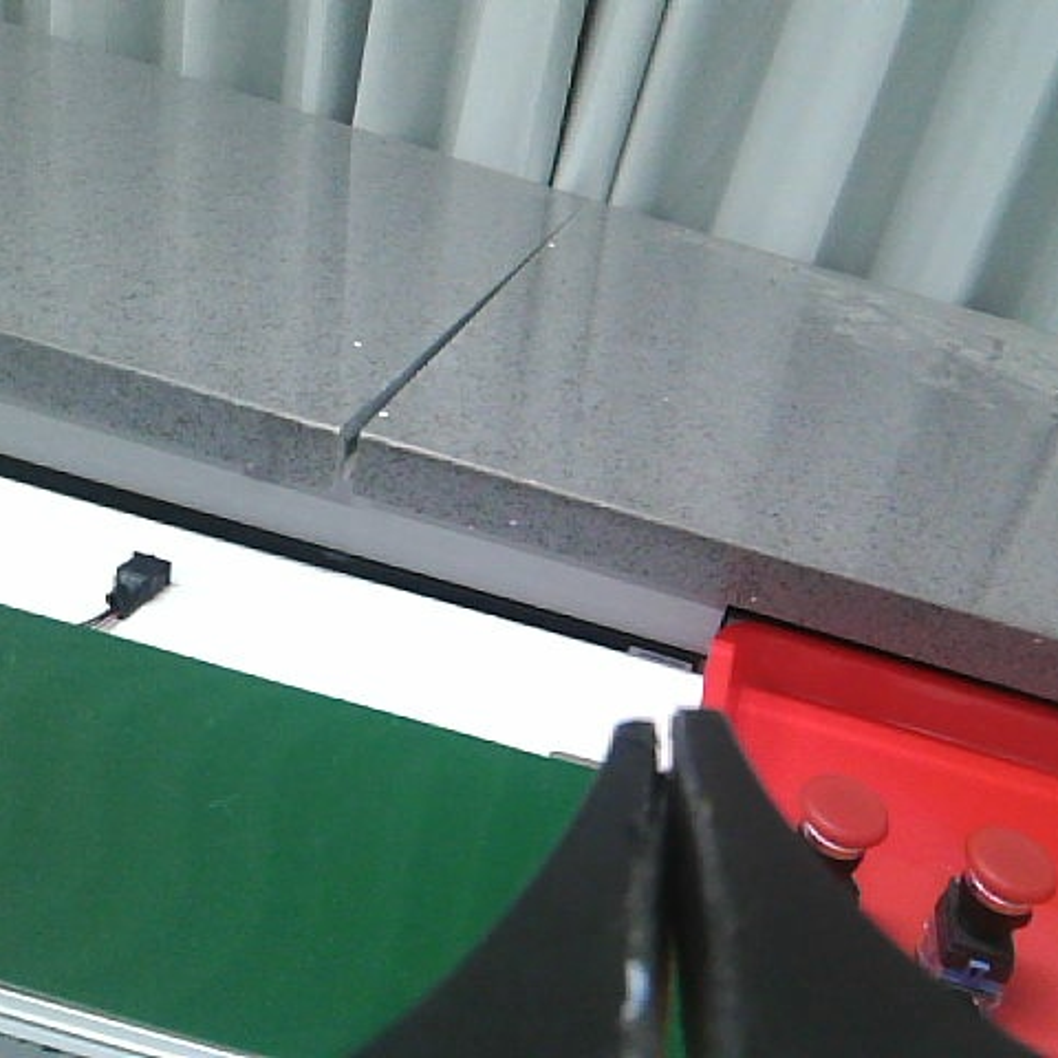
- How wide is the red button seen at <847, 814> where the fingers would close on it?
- 38 millimetres
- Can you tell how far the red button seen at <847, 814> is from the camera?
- 452 millimetres
